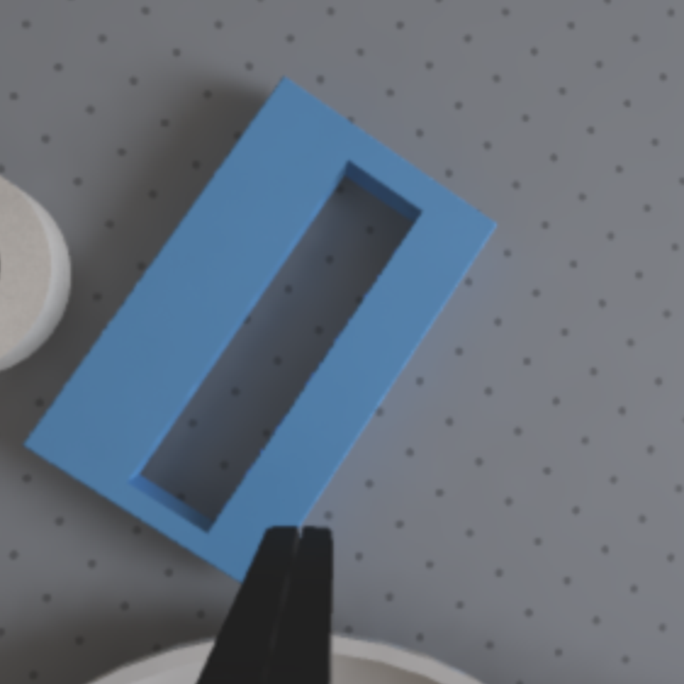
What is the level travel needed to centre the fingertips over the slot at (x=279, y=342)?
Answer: approx. 3.5 centimetres
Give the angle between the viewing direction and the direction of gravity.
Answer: approx. 4 degrees
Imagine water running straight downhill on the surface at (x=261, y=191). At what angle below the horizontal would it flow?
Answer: approx. 0 degrees
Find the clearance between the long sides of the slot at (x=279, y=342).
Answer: approx. 2.6 centimetres
